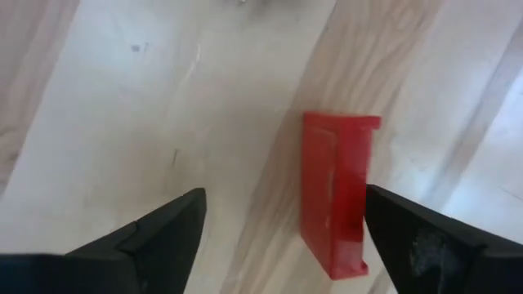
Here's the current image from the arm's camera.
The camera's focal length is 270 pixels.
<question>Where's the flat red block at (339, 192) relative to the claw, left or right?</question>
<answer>right</answer>
